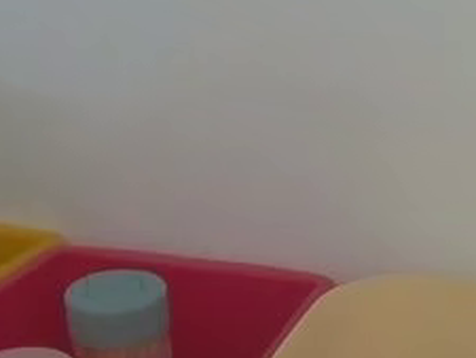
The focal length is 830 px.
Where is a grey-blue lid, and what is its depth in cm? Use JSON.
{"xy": [119, 308], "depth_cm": 38.8}
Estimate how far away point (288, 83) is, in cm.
43.4
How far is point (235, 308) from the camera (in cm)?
46.4
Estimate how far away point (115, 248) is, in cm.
50.5
